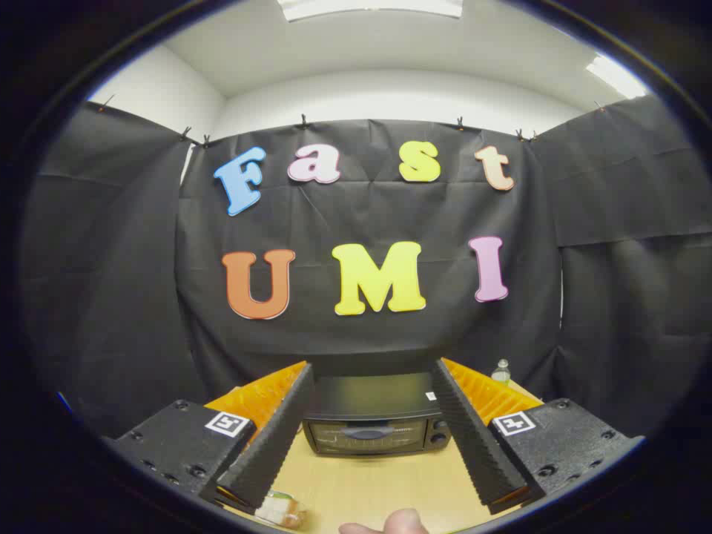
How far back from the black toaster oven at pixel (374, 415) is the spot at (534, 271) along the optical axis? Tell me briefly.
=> Roughly 47.0 cm.
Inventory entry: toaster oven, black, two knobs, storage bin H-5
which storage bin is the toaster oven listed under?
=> It's listed under bin H-5.
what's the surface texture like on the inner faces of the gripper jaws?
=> They're ridged, with fine serrations along the edge.
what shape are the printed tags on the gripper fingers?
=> They're square.
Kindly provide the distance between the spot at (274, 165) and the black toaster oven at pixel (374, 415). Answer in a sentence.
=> My estimate is 114.6 cm.
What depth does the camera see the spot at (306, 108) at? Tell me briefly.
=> Somewhere near 105.3 cm.
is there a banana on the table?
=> No, no banana there.
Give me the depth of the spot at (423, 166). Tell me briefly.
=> About 98.6 cm.
